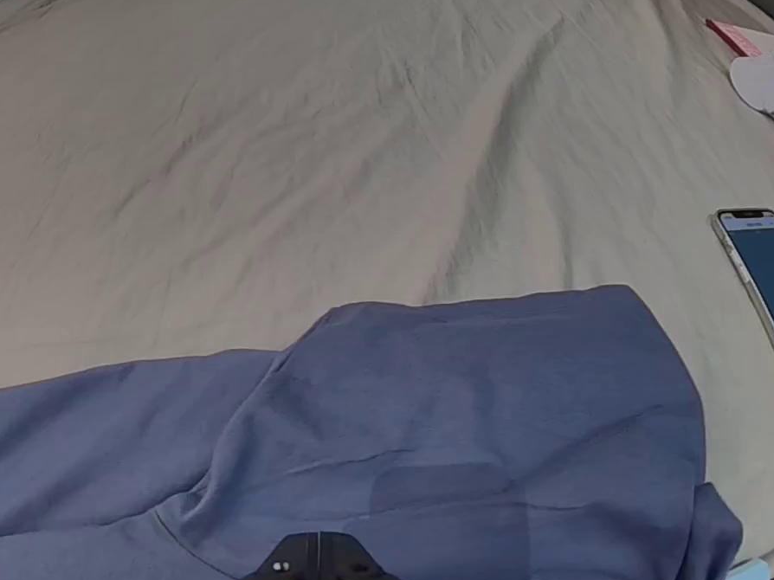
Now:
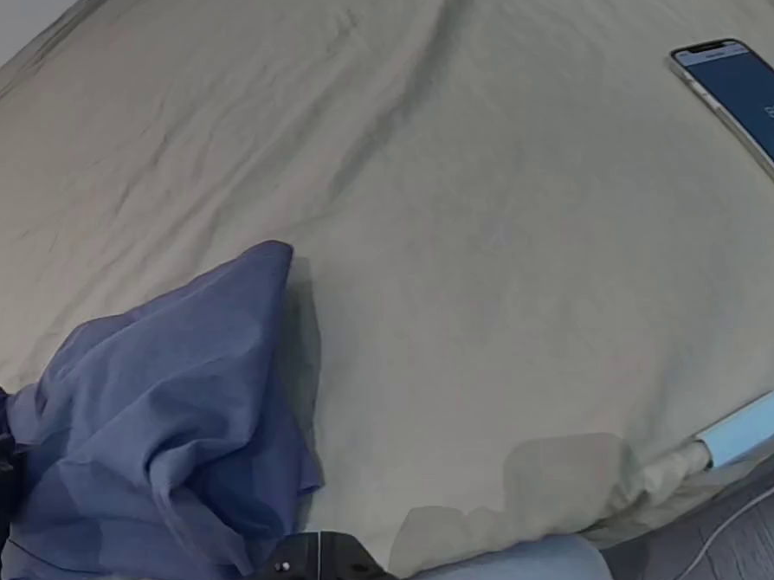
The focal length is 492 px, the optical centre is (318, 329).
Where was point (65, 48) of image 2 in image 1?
[77, 1]
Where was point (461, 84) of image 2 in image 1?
[517, 186]
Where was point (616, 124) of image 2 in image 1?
[659, 274]
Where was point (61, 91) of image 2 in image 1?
[66, 48]
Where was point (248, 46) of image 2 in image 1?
[289, 65]
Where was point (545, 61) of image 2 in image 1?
[600, 185]
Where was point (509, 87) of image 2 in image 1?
[564, 204]
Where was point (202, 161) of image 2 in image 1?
[226, 186]
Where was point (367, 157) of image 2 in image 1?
[415, 241]
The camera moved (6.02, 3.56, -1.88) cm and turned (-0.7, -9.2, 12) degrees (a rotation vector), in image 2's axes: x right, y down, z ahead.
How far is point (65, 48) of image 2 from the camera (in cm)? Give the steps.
Match in image 1: (77, 1)
Lens distortion: too large to triangulate
Estimated depth ≈ 83.8 cm
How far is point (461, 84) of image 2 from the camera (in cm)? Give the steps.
Match in image 1: (517, 186)
Lens distortion: too large to triangulate
Estimated depth ≈ 29.6 cm
